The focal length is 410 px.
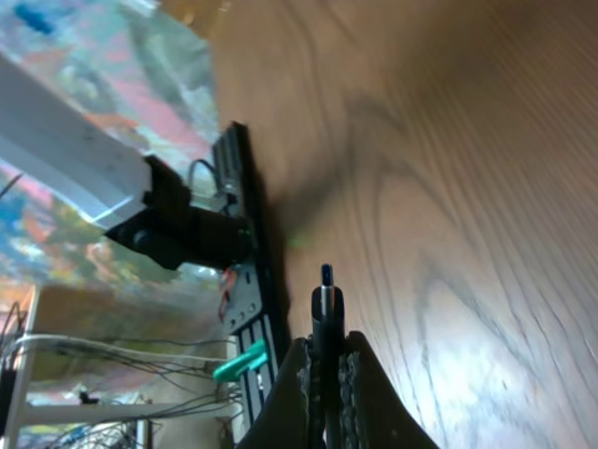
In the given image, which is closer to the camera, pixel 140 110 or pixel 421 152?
pixel 421 152

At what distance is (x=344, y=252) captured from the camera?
37.8cm

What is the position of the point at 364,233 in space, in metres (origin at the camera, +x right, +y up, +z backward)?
(0.060, -0.008, -0.366)

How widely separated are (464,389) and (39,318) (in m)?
1.489

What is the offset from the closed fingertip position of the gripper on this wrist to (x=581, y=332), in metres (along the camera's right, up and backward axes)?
(0.156, -0.027, -0.126)

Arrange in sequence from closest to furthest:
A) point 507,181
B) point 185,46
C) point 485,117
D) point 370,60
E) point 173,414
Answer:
point 507,181 → point 485,117 → point 370,60 → point 185,46 → point 173,414

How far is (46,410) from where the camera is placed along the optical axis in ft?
4.357

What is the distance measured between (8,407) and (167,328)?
70.1 cm

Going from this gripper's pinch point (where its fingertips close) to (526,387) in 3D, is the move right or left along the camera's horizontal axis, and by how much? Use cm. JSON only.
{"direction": "right", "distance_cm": 13.2}

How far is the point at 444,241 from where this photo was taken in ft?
0.988

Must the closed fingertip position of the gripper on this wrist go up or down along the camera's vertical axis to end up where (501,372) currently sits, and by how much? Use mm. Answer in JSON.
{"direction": "down", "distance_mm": 58}

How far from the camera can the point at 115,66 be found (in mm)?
872

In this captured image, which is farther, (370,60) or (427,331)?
(370,60)

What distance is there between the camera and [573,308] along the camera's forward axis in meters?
0.226

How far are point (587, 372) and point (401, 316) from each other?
0.416ft

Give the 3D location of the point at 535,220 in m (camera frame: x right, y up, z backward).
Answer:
(0.154, 0.003, -0.256)

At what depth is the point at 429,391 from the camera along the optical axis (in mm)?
280

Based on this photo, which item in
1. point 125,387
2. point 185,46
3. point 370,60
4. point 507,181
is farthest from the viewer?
point 125,387

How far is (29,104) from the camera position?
0.924 feet

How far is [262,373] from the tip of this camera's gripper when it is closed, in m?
0.333

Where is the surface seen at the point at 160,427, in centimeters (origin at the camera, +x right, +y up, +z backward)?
(-66.7, -97.7, -197.5)

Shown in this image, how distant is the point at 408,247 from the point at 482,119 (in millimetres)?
115

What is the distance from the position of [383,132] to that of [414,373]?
215 mm

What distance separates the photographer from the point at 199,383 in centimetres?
190.5

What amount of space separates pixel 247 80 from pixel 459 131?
0.405m

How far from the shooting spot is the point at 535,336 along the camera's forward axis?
9.37 inches

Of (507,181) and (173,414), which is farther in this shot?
(173,414)
